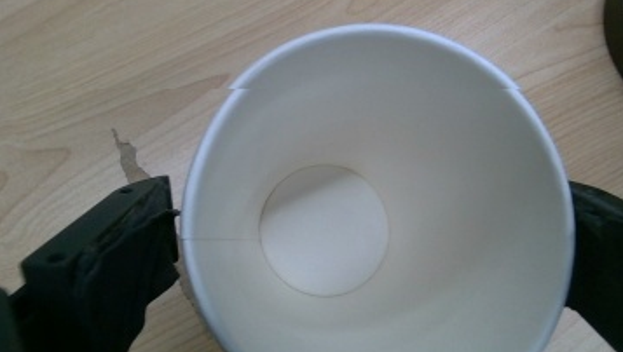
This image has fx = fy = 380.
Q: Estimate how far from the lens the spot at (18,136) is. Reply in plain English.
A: The range from the camera to the spot at (18,136) is 15.4 centimetres.
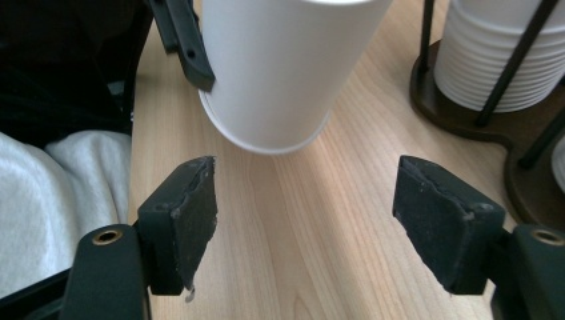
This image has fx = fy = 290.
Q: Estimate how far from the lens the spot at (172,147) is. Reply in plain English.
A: The range from the camera to the spot at (172,147) is 28.1 centimetres.
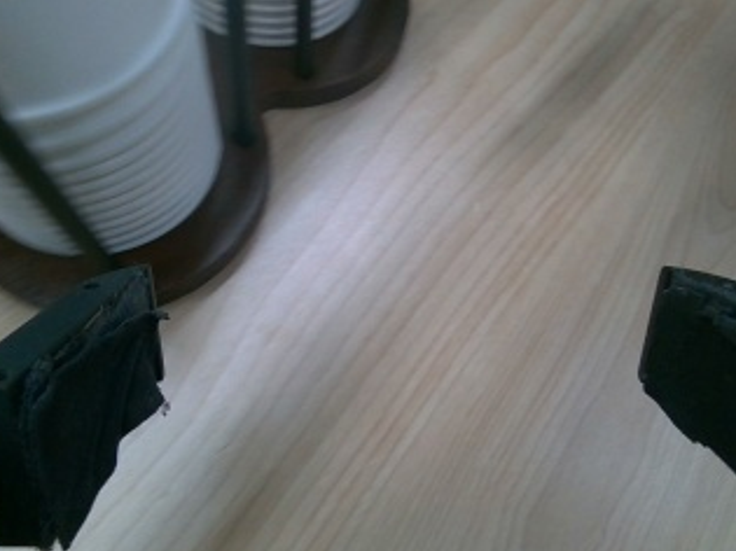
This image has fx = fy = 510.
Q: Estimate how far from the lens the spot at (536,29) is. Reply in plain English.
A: The range from the camera to the spot at (536,29) is 23.6 centimetres.
